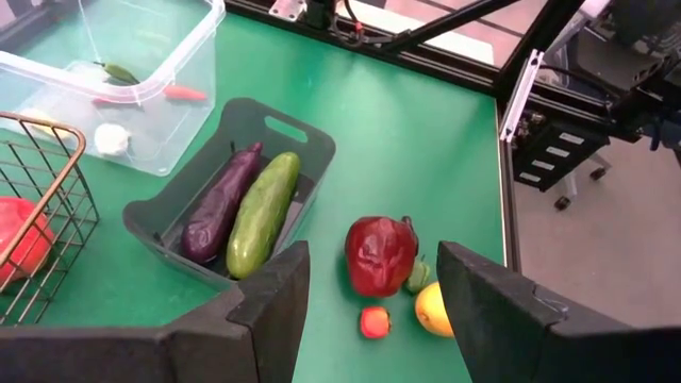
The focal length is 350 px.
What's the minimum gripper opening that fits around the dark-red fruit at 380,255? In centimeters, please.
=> 7.2cm.
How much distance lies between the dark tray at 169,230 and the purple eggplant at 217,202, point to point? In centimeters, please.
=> 6.5cm.
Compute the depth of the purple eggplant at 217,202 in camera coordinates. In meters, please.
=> 0.366m.
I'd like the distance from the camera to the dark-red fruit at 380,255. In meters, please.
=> 0.342m.
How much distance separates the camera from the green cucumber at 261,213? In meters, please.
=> 0.362m.
